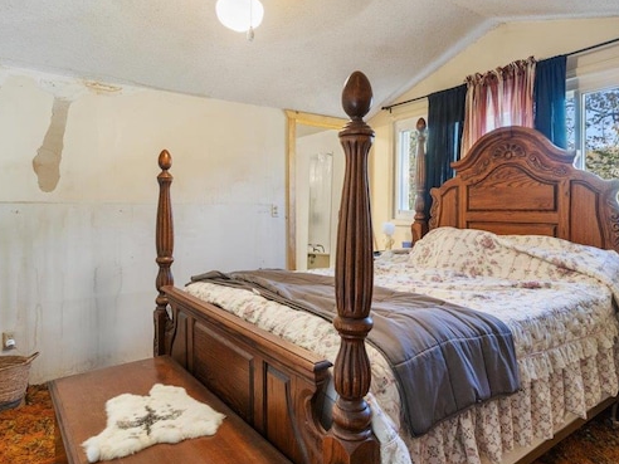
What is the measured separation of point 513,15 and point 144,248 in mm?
3404

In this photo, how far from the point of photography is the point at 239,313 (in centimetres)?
179

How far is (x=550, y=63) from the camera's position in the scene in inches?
118

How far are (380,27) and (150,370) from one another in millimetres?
2723

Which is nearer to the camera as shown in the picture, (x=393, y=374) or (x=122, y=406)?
(x=393, y=374)

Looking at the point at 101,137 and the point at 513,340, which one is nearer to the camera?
the point at 513,340

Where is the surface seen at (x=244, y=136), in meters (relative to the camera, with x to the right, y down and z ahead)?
(-0.62, -0.91, 3.88)

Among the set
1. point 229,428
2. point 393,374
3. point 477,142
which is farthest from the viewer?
point 477,142

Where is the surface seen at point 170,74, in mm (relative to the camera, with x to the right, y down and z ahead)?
(-1108, -1253, 3244)

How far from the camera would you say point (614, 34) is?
276 centimetres

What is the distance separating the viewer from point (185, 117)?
353 cm

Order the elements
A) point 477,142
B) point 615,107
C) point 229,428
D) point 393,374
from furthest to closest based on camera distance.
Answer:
point 477,142 → point 615,107 → point 229,428 → point 393,374

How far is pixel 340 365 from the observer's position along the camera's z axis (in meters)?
1.07

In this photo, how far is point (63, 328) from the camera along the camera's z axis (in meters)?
3.04

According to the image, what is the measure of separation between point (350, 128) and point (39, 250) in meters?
2.81

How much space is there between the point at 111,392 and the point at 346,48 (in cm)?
282

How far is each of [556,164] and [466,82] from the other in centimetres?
113

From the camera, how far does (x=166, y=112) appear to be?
3.43m

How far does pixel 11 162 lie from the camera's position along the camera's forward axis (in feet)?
9.30

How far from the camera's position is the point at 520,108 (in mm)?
3172

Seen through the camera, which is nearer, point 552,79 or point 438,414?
point 438,414

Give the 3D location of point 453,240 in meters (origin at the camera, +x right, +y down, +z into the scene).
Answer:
(1.07, 0.06, 3.09)

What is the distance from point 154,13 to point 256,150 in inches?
61.6
